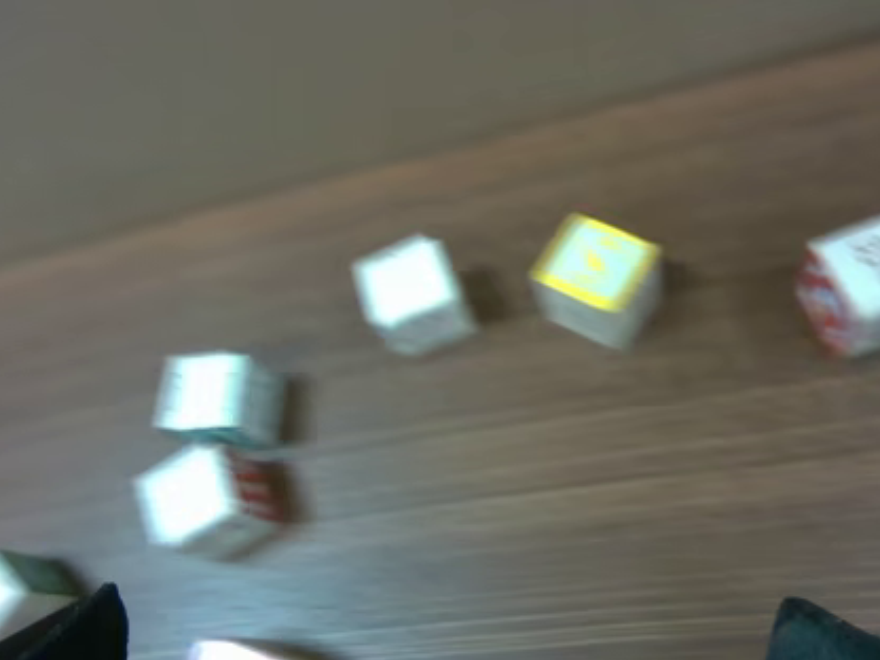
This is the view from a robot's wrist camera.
the whitish cube at 595,273 - width: 4 cm
